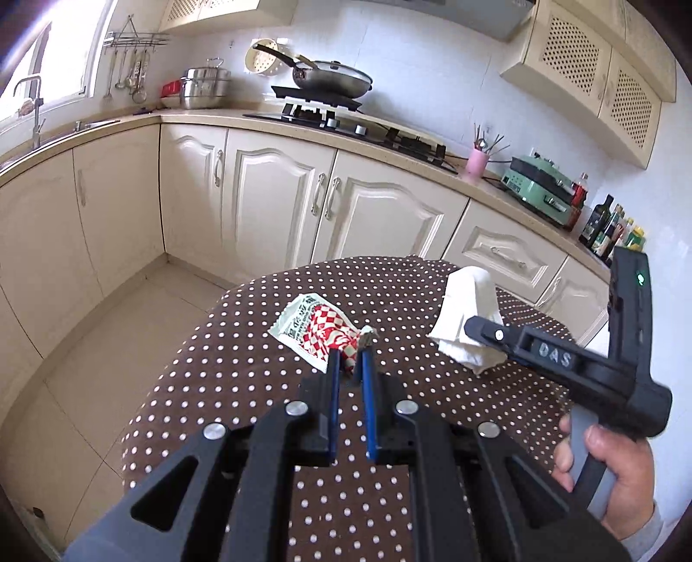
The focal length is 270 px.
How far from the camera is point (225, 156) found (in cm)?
78.4

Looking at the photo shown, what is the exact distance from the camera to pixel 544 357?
0.394ft

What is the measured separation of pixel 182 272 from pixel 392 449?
4.649 ft

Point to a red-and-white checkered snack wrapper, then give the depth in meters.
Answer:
(312, 329), 0.148 meters

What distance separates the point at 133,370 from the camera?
720mm

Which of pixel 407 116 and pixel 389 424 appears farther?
pixel 407 116

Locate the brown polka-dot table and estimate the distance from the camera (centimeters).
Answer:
(241, 372), 17.4 centimeters

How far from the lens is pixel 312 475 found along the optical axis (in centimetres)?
13.0

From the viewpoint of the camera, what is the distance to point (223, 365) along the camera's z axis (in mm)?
174

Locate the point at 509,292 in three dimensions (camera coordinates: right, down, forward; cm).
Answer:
(54.5, 1.3, 78.6)

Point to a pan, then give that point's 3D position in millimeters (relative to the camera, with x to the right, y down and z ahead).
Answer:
[333, 79], at (-55, -755, 743)

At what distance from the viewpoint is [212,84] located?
91.2cm

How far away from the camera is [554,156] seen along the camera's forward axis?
2.904 ft

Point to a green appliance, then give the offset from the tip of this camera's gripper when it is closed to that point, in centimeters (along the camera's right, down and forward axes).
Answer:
(541, 188), offset (65.4, -37.5, 54.9)

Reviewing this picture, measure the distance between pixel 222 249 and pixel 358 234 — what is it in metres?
0.597

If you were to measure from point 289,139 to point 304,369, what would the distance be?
744 millimetres

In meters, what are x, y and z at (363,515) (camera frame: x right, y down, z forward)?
(0.009, 0.134, 0.114)

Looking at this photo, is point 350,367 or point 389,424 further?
point 350,367

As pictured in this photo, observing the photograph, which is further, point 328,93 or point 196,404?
point 328,93

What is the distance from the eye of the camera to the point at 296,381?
0.181 metres

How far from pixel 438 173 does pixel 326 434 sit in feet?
2.397

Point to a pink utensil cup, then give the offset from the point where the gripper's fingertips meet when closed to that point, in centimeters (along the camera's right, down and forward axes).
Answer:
(476,164), offset (53.5, -55.4, 80.3)
